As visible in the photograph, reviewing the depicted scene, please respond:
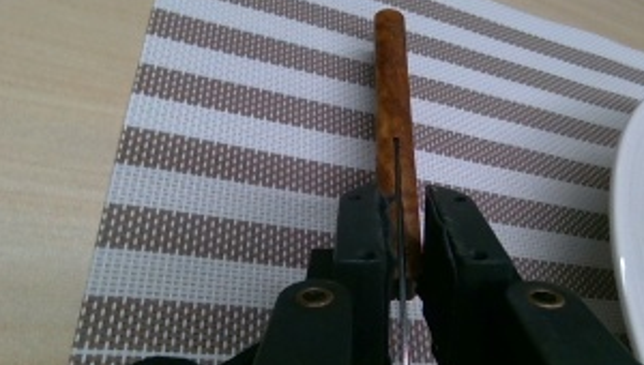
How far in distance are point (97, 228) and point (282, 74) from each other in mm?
73

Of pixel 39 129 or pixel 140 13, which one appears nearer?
pixel 39 129

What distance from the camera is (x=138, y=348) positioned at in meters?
0.104

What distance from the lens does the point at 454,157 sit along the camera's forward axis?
0.158 meters

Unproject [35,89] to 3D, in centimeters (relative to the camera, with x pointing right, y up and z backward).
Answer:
(-7.4, 2.4, -12.9)

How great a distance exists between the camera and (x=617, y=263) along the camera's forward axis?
109mm

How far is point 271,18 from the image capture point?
0.542 ft

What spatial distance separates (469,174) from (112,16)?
4.81 inches

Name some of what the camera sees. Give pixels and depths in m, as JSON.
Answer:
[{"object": "wooden-handled knife", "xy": [393, 108], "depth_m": 0.129}]

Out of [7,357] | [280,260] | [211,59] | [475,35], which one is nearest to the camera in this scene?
[7,357]

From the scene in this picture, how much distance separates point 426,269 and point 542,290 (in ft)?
0.094

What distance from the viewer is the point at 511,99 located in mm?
182

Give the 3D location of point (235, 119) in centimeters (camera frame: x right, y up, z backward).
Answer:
(-2.5, 1.8, -14.1)

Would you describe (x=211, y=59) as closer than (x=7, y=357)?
No

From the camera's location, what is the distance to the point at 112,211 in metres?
0.118

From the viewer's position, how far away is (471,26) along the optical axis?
198mm

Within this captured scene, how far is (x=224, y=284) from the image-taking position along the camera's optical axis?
116mm

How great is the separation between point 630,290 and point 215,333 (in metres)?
0.100
